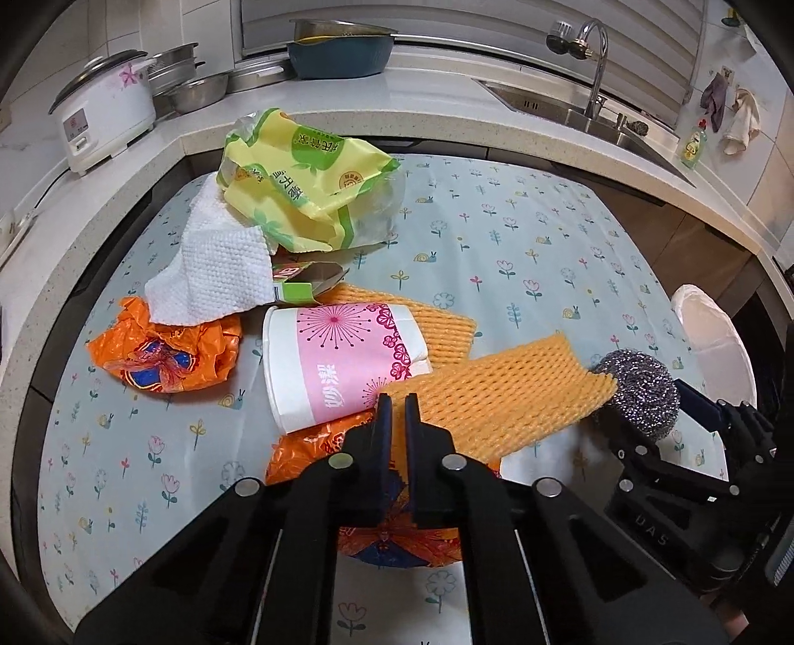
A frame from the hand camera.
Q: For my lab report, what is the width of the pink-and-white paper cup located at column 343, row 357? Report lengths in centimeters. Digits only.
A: 8.4
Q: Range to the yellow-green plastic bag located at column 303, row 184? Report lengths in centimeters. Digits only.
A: 21.3
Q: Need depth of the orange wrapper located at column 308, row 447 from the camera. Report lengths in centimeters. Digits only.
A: 14.3
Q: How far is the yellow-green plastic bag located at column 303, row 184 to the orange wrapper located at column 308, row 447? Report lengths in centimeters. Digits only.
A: 18.7
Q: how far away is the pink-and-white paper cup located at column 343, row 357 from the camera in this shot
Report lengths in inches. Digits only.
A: 5.9
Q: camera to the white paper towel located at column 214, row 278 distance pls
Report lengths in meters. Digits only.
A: 0.177
